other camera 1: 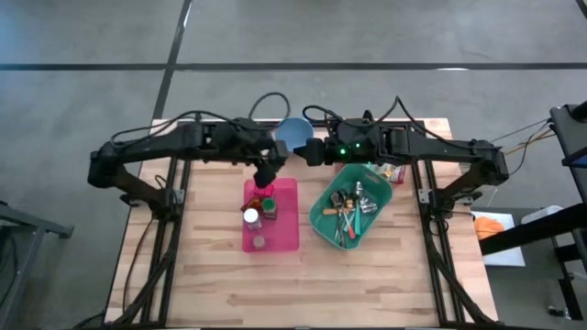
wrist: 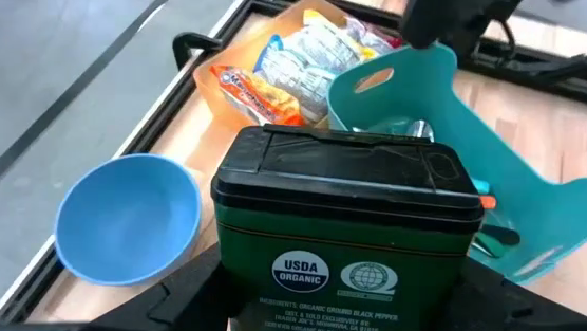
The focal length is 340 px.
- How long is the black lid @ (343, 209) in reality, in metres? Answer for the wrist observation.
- 0.052m
